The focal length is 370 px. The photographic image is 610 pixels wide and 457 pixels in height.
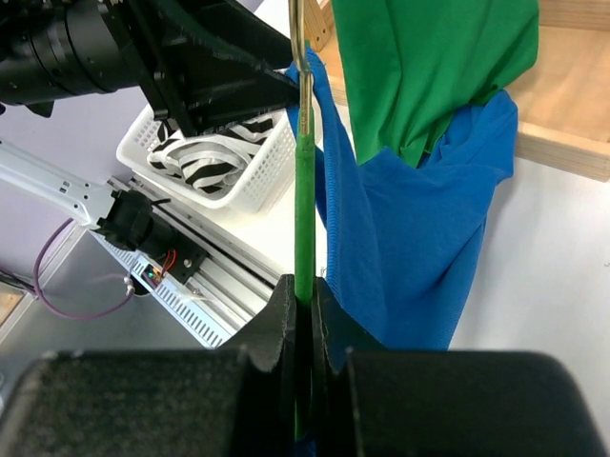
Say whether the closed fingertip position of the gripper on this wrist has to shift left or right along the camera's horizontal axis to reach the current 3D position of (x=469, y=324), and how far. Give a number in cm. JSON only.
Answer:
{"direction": "right", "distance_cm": 18.8}

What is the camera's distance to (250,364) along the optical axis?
0.04 m

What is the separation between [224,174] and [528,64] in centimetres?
46.7

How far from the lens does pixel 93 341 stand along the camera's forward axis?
2.209 ft

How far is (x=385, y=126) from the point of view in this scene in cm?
49.2

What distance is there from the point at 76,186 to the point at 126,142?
0.701ft

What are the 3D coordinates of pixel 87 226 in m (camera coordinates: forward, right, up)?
(0.556, -0.333, 0.010)

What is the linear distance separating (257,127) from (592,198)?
0.50 m

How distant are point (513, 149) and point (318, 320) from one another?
41.7 cm

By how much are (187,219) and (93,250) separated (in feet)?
0.85

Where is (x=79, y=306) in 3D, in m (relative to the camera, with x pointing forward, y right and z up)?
(0.731, -0.453, -0.146)

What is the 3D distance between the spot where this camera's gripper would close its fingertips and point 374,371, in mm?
117

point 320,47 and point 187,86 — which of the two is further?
point 320,47

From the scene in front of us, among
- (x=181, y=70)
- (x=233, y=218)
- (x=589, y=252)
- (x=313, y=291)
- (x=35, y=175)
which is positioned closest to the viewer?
(x=313, y=291)

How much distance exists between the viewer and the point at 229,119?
0.26 meters

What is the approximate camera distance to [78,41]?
8.70 inches

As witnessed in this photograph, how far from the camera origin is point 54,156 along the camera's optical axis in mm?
772

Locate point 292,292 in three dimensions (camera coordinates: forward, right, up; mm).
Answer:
(118, -5, -19)

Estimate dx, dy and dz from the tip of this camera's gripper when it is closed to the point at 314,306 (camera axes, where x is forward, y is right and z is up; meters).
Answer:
(-0.042, 0.003, -0.002)

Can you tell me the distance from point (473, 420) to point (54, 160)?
0.94 m

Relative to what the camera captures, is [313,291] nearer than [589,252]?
Yes

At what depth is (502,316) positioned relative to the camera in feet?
1.38

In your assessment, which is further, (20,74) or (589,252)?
(589,252)

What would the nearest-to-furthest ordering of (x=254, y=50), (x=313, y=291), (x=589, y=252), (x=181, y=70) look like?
(x=313, y=291) → (x=181, y=70) → (x=254, y=50) → (x=589, y=252)

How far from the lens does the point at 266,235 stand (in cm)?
60.9

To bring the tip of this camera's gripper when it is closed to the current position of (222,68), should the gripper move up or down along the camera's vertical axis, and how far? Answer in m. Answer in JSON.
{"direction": "up", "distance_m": 0.119}

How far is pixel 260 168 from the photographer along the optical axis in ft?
1.84
